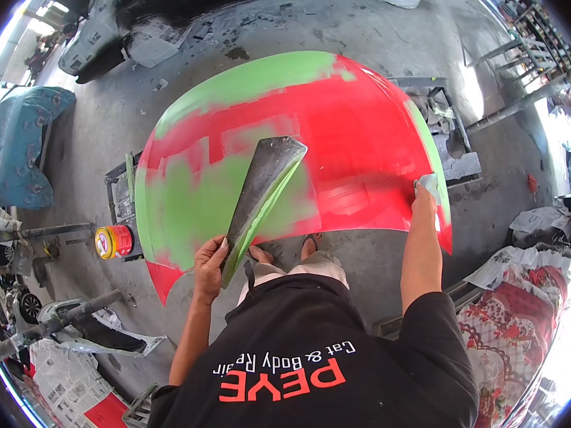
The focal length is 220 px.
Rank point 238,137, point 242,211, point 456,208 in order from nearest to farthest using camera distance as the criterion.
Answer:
point 242,211, point 238,137, point 456,208

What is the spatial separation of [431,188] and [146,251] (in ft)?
3.89

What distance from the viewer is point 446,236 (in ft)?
2.29

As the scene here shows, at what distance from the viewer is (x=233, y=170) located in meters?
0.68

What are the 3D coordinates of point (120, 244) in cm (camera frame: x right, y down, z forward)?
(-74.4, 13.5, 78.1)

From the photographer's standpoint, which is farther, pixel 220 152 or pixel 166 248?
pixel 166 248

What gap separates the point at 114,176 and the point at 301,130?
3.283 ft

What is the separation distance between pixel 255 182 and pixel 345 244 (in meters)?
1.15

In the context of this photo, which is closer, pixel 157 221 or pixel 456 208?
pixel 157 221

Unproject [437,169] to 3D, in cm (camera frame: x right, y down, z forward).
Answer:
(57.0, -16.9, 67.0)

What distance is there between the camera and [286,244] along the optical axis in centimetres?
147.5

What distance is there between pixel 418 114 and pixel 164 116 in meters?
0.98

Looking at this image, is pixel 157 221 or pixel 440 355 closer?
pixel 440 355

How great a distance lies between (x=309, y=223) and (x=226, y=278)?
12.53 inches

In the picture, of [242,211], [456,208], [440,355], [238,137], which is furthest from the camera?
[456,208]

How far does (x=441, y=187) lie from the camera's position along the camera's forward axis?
0.67 metres

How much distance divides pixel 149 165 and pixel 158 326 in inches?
70.96

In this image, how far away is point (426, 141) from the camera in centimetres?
65.6

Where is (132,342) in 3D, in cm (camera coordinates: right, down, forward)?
(-138.1, 115.4, 136.6)

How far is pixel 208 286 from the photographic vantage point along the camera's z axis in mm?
389

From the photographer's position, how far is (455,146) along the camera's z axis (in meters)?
1.26

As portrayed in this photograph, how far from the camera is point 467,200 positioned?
1308mm

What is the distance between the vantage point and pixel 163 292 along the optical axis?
869 millimetres
